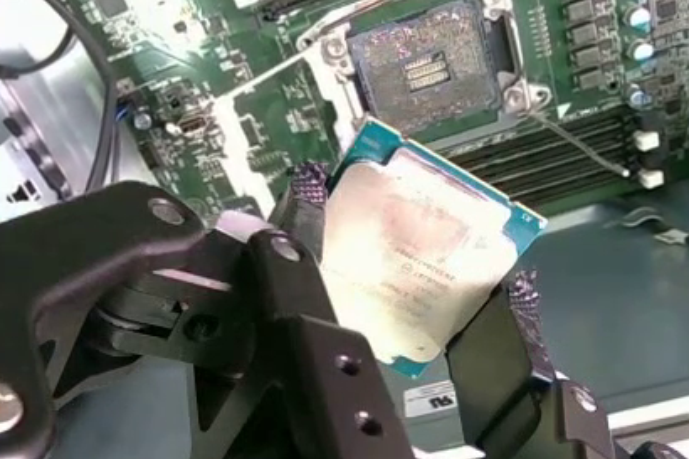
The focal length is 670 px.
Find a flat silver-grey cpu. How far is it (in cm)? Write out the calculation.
Pixel: (431, 268)
Endpoints: (325, 206), (485, 302)
Apparent size = sqrt((485 - 325)^2 + (302 - 206)^2) = 187 px
Physical size ≈ 4.1 cm
Depth = focal length * physical size / apparent size = 670 * 4.1 / 187 = 14.7 cm
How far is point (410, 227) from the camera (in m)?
0.141
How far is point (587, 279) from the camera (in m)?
0.298
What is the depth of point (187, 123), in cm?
31.4
